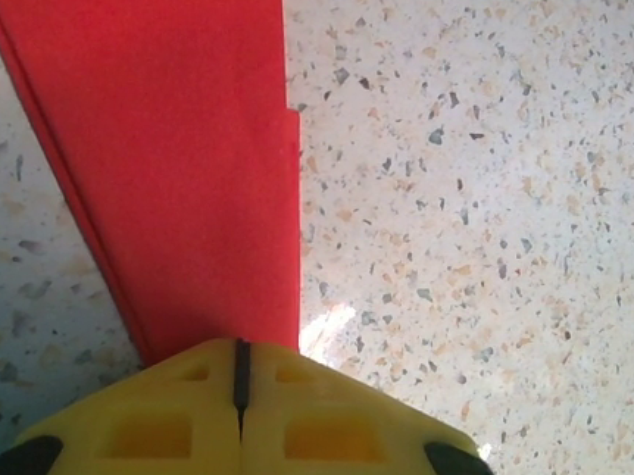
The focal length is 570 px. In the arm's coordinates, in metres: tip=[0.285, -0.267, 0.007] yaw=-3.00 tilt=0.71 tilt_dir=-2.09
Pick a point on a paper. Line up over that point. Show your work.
Paper: at (144, 66)
Where the gripper would land: (231, 372)
Gap right in the image ≈ -0.019 m
Gap up in the image ≈ 0.049 m
Image right, in the arm's axes = (cos(yaw), sin(yaw)) = (cos(-3.00), sin(-3.00)) = (-0.990, -0.141)
Image up, in the arm's axes = (-sin(yaw), cos(yaw)) = (0.141, -0.990)
Move = gap right * image right + gap up * image up = -0.019 * (-0.990, -0.141) + 0.049 * (0.141, -0.990) = (0.026, -0.046) m
Target = tip + move = (0.285, -0.267) + (0.026, -0.046) = (0.311, -0.313) m
Length of the move = sqrt(0.026^2 + (-0.046)^2) = 0.053 m
Lined up already (within 0.02 m)? 0.053 >= 0.02, so no
